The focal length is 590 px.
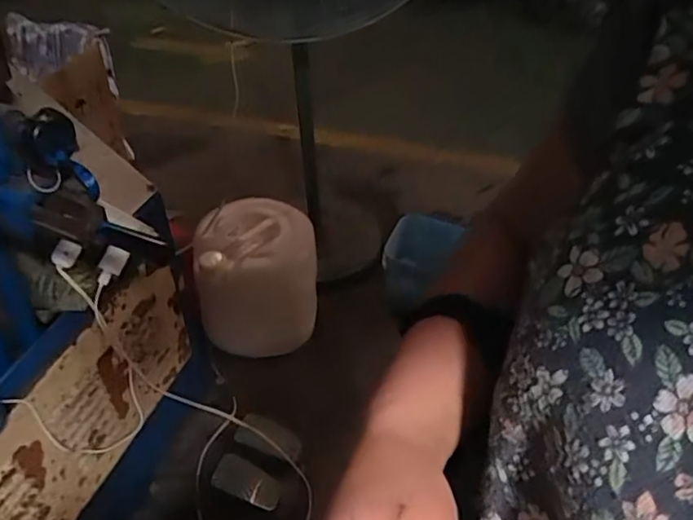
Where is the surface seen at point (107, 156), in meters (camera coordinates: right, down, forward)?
(-0.362, -0.156, 0.889)

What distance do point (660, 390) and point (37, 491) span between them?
35.90 inches

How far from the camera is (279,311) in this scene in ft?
4.85

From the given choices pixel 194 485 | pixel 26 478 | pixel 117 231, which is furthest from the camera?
pixel 194 485

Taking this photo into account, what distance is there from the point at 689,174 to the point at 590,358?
0.255ft

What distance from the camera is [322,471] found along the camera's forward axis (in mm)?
1243

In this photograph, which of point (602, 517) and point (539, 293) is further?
point (539, 293)

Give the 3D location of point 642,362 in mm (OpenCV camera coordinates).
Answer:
(109, 38, 216)

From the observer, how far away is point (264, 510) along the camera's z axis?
3.842 ft

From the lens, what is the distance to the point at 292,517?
117.2 cm

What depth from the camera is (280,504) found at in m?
1.18

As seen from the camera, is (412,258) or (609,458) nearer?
(609,458)

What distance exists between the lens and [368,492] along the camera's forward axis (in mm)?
262

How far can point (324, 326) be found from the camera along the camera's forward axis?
5.277ft

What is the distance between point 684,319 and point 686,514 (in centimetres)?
6.5

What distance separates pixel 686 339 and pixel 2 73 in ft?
3.14

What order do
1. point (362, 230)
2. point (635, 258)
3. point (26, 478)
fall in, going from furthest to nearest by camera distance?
point (362, 230), point (26, 478), point (635, 258)

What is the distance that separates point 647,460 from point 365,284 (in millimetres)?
1496

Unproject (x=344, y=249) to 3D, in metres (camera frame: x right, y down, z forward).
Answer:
(-0.007, -0.035, 2.012)

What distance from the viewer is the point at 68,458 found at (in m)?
0.91

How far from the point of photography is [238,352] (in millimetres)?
1474

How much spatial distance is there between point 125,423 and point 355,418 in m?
0.52

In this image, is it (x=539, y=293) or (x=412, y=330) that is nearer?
(x=539, y=293)
